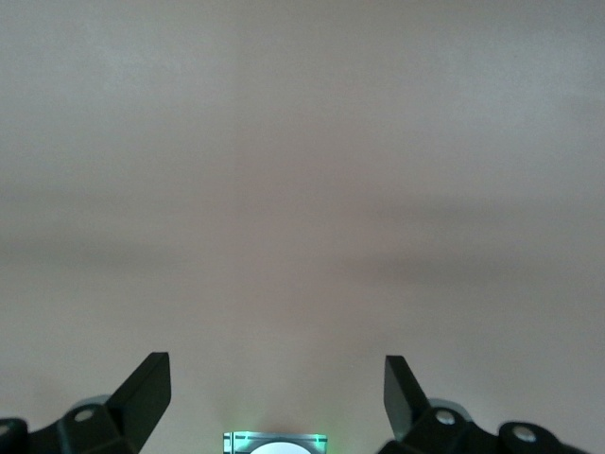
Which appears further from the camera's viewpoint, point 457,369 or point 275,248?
point 457,369

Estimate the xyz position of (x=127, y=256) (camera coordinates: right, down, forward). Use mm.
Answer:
(-280, 45, 574)

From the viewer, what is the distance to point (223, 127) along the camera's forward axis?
0.520 meters

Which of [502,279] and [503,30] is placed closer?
[503,30]

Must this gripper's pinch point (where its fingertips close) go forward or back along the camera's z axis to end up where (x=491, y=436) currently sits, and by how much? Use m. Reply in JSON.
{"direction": "back", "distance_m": 0.061}

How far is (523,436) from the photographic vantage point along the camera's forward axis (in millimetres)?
93

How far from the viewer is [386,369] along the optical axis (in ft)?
0.474

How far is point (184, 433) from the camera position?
0.677m

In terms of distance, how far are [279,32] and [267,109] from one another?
0.100 meters

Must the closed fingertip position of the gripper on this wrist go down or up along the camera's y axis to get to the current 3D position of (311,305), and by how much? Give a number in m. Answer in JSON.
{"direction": "down", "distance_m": 0.067}

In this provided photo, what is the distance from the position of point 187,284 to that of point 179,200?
0.450ft

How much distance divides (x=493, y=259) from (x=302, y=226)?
31.4 centimetres

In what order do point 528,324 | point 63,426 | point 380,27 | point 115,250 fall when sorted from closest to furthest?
point 63,426, point 380,27, point 115,250, point 528,324

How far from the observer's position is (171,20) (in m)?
0.480

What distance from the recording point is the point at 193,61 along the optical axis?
49.5 cm

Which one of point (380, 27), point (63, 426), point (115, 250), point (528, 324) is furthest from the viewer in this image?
point (528, 324)

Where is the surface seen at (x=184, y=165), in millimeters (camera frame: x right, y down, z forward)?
(-176, -93, 535)

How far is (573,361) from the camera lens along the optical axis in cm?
64.6

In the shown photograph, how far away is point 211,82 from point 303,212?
0.738ft

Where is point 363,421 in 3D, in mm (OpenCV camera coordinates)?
(109, 358, 675)

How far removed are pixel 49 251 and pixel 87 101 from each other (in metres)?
0.241

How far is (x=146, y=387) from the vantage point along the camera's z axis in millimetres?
127

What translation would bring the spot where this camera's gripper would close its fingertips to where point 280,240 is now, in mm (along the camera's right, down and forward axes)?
(-28, -41, 408)

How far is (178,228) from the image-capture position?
1.844 feet

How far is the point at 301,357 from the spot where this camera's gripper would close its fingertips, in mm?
498

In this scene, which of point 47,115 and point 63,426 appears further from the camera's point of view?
point 47,115

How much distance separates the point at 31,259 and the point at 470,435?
670 millimetres
